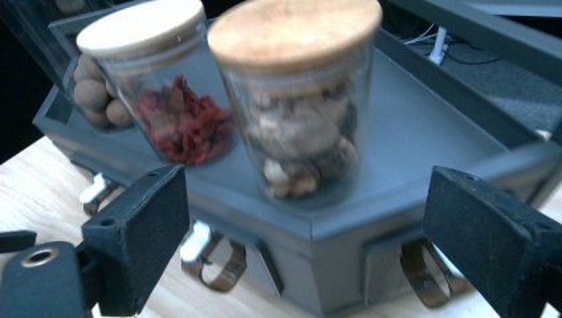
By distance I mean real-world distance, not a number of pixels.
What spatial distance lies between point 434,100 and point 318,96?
5.14 inches

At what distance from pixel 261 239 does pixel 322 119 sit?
0.238 feet

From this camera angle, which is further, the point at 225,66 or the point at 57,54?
the point at 57,54

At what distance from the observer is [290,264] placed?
0.156 meters

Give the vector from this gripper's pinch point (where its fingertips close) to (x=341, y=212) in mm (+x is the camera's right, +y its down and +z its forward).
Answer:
(18, 17, 15)

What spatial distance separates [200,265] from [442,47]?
1.818 meters

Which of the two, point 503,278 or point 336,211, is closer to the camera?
point 503,278

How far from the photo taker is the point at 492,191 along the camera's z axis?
7.4 cm

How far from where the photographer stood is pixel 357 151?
0.474 feet

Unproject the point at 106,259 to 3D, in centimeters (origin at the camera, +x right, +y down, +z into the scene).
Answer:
(-3.8, 2.2, 6.2)

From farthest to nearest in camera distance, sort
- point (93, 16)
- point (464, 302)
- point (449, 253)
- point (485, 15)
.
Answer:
point (464, 302), point (93, 16), point (485, 15), point (449, 253)

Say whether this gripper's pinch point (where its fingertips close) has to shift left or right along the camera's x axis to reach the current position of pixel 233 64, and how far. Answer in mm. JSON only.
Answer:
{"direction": "left", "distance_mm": 26}

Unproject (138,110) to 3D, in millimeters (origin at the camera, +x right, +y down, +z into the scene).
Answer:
(-80, -27, 161)

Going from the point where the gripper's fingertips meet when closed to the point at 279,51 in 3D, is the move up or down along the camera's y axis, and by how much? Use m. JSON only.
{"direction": "up", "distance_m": 0.045}

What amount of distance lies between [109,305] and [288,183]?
0.306ft

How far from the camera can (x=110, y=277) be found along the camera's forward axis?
0.208 feet

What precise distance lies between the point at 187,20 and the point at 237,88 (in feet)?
0.174

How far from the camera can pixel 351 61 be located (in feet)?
0.348

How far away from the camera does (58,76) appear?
20.0 cm

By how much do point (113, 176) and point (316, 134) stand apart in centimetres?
16.2

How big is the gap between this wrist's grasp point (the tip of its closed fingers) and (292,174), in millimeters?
28

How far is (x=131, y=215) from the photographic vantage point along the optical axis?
6.5 centimetres

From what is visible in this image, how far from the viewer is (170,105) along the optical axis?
157mm

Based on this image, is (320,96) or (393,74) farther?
(393,74)

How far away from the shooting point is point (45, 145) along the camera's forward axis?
46.6 centimetres

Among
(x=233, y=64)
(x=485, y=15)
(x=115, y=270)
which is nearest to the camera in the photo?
(x=115, y=270)

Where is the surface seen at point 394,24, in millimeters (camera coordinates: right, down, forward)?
(716, -845, 1803)
